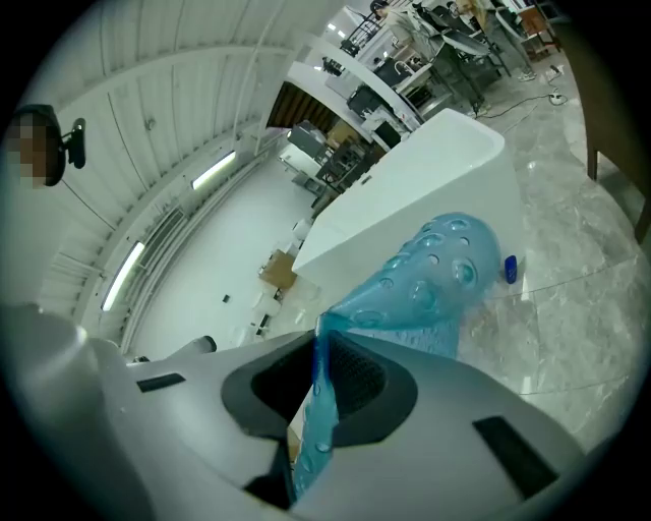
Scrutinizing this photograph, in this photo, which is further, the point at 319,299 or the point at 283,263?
the point at 283,263

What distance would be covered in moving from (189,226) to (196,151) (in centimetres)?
151.3

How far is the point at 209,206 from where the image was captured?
9.474 feet

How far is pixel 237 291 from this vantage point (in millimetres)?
3114

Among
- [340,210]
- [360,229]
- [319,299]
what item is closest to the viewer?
[360,229]

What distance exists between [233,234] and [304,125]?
3.09 meters

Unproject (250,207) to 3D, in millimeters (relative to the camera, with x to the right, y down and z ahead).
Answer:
(-1955, -1310, 3700)

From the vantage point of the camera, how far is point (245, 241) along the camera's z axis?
3.46 metres

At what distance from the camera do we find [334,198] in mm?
4007

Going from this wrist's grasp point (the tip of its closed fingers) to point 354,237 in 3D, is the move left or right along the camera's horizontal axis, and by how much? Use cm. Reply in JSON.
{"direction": "right", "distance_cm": 14.1}

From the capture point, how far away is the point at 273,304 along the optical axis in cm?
290.8

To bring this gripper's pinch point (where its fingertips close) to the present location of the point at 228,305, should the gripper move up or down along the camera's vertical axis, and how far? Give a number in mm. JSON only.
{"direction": "down", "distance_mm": 1012}

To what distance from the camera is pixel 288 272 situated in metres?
3.16

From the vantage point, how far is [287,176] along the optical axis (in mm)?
4538

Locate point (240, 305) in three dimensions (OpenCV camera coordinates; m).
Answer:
(-1.879, 1.089, 3.074)

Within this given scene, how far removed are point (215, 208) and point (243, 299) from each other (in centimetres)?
230.3

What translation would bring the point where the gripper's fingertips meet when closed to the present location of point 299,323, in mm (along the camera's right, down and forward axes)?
(-333, 828, 1823)

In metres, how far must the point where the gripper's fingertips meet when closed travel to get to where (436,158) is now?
0.69

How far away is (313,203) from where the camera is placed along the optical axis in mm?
4843

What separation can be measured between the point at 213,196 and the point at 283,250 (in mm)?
2132

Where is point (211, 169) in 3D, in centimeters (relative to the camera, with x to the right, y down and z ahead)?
(-201.2, -154.4, 211.9)

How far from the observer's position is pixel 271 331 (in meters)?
2.83

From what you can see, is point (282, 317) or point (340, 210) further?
point (282, 317)

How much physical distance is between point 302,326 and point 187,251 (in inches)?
118.26

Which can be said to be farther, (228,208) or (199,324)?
(228,208)

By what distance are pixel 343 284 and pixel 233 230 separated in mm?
3331

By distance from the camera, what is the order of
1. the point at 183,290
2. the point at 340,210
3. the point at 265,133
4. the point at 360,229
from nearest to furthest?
the point at 360,229 → the point at 340,210 → the point at 183,290 → the point at 265,133
